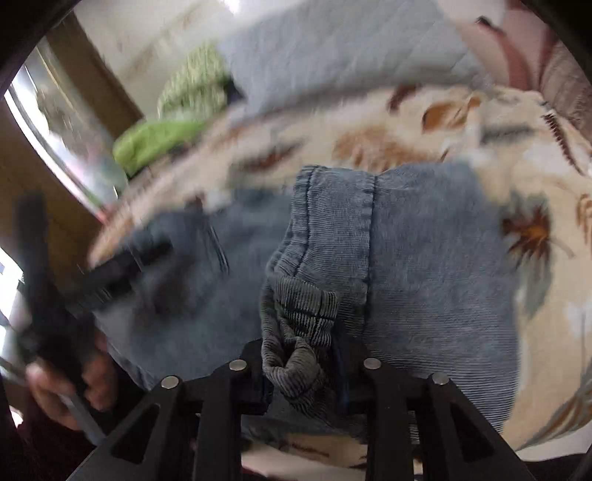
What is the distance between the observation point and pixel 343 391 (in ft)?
0.225

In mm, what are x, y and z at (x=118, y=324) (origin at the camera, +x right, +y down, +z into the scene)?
(-214, 75, 196)

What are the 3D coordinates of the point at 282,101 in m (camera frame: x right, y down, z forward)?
(-0.040, -0.350, 0.412)

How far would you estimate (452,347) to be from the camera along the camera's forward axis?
9.6cm

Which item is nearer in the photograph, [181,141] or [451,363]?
[451,363]

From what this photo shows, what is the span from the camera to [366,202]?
160 mm

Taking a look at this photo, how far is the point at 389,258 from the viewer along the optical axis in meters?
0.141

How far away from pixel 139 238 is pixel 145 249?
133mm

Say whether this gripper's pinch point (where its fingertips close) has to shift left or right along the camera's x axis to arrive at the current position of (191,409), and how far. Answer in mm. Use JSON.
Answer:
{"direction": "left", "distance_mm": 40}

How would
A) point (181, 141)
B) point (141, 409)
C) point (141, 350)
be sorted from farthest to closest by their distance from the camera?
point (181, 141) → point (141, 350) → point (141, 409)

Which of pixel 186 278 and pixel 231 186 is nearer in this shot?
pixel 186 278

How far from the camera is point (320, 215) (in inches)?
6.54

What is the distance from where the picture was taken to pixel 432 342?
0.104 meters

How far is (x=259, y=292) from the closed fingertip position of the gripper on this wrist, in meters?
0.062

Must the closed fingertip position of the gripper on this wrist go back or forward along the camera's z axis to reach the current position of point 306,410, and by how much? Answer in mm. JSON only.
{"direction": "back", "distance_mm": 36}

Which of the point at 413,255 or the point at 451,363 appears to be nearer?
the point at 451,363

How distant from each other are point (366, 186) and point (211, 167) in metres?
0.348

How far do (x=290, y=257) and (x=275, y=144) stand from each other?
0.282 metres

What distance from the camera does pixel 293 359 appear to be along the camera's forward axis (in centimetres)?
9.2

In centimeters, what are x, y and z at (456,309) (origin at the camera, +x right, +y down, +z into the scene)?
(8.9, 2.8, 10.5)

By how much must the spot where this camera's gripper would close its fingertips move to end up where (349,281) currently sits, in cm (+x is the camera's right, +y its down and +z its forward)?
(3.0, -2.4, 1.4)

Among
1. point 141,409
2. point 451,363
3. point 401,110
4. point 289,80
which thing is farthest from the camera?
point 289,80

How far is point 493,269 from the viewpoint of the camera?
0.330 feet

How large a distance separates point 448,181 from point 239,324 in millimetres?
201

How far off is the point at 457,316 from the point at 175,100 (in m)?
0.806

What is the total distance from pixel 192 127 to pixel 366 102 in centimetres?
48.8

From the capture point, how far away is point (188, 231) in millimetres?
223
